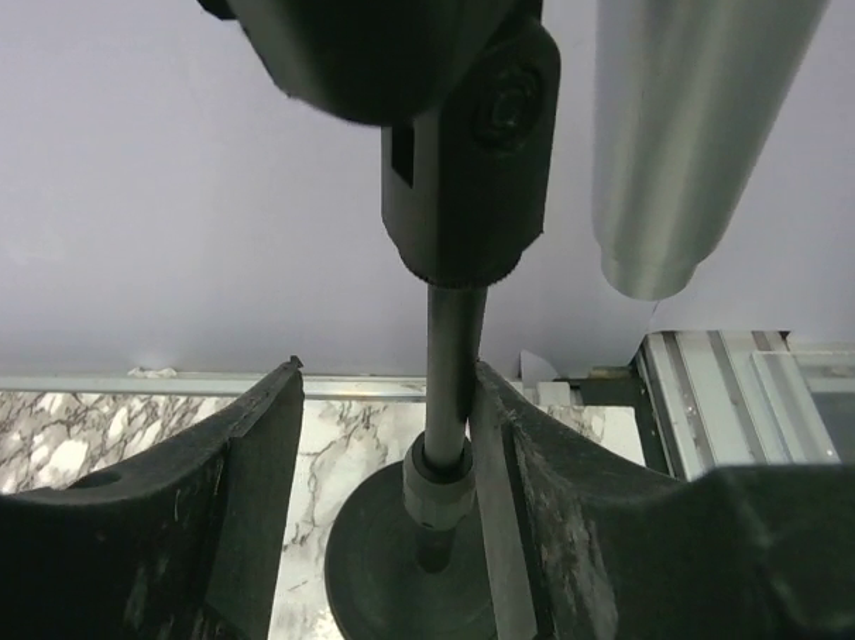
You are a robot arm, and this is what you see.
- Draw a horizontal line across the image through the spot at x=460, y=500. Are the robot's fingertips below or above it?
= above
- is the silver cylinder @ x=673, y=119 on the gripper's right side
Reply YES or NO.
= YES
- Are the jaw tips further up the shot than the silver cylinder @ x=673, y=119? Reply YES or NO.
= NO
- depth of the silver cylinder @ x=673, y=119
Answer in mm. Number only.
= 94
